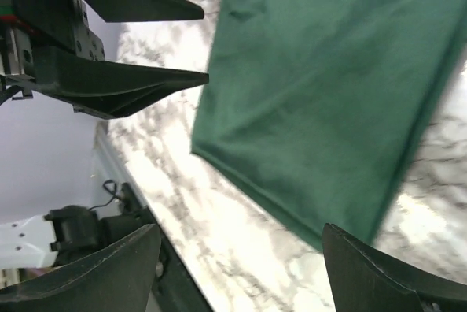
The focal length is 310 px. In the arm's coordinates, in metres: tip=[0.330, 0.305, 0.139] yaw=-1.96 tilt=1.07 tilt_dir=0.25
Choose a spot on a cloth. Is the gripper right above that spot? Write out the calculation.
Cloth: pixel (321, 98)
Going straight down, the gripper lands at: (365, 205)
Error right in the picture ≈ -0.038 m
Error up in the picture ≈ 0.085 m
Picture right, in the arm's axes = (cos(yaw), sin(yaw)) = (cos(-1.96), sin(-1.96)) = (-0.379, -0.925)
Picture up, in the arm's axes = (-sin(yaw), cos(yaw)) = (0.925, -0.379)
Move = error right × picture right + error up × picture up = -0.038 × (-0.379, -0.925) + 0.085 × (0.925, -0.379) = (0.093, 0.003) m
Goal = tip + move = (0.330, 0.305) + (0.093, 0.003) = (0.423, 0.308) m
Distance to move = √(0.093² + 0.003²) = 0.093 m
Lined up (within 0.02 m)? 0.093 ≥ 0.02, so no
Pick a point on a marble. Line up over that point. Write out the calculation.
Marble: pixel (262, 280)
Going straight down, the gripper lands at: (365, 205)
Error right in the picture ≈ -0.117 m
Error up in the picture ≈ -0.092 m
Picture right, in the arm's axes = (cos(yaw), sin(yaw)) = (cos(-1.96), sin(-1.96)) = (-0.379, -0.925)
Picture up, in the arm's axes = (-sin(yaw), cos(yaw)) = (0.925, -0.379)
Move = error right × picture right + error up × picture up = -0.117 × (-0.379, -0.925) + (-0.092) × (0.925, -0.379) = (-0.041, 0.143) m
Goal = tip + move = (0.330, 0.305) + (-0.041, 0.143) = (0.289, 0.448) m
Distance to move = √((-0.041)² + 0.143²) = 0.149 m
Lined up already (within 0.02 m)? 0.149 ≥ 0.02, so no
